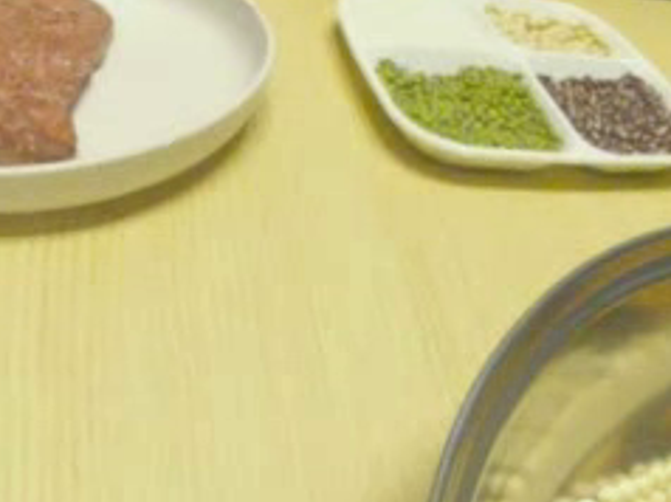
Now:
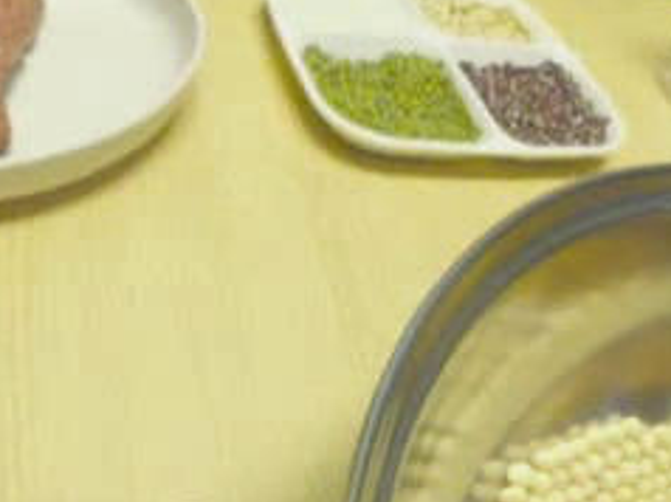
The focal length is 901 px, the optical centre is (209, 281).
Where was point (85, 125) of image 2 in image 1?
[153, 131]
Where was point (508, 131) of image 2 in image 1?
[590, 140]
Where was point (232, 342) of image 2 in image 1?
[304, 349]
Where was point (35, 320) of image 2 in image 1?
[98, 325]
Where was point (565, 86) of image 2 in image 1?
[646, 98]
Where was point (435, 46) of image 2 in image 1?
[512, 60]
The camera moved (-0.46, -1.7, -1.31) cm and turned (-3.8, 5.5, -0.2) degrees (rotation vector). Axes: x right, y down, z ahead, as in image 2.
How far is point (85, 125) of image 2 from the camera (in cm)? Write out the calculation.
In image 1: (153, 131)
Lens distortion: too large to triangulate
Depth ≈ 35.4 cm
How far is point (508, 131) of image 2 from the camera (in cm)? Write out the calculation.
In image 1: (590, 140)
Lens distortion: too large to triangulate
Depth ≈ 38.6 cm
